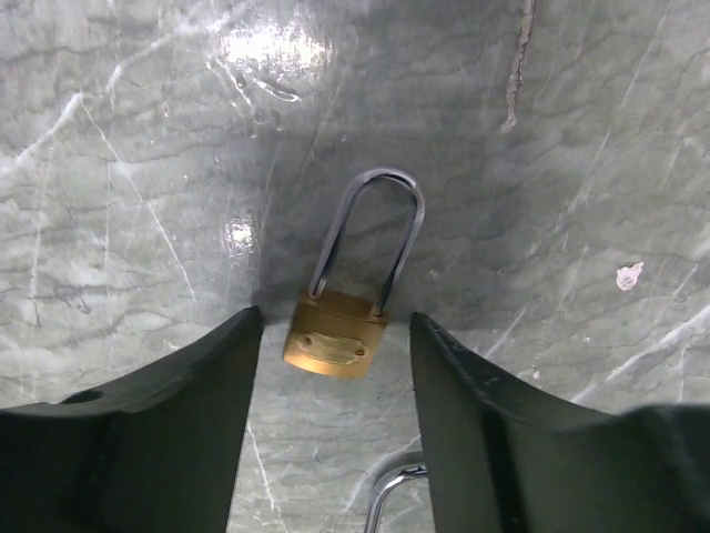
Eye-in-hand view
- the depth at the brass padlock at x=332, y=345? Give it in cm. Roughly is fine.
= 14
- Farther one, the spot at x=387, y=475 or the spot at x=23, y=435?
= spot at x=387, y=475
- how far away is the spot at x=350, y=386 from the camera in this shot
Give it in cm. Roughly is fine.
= 17
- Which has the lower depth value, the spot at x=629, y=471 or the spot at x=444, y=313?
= spot at x=629, y=471
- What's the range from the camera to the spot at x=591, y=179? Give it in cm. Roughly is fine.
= 13
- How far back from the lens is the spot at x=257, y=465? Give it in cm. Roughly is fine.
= 19
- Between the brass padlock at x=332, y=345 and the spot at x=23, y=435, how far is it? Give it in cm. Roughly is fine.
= 10
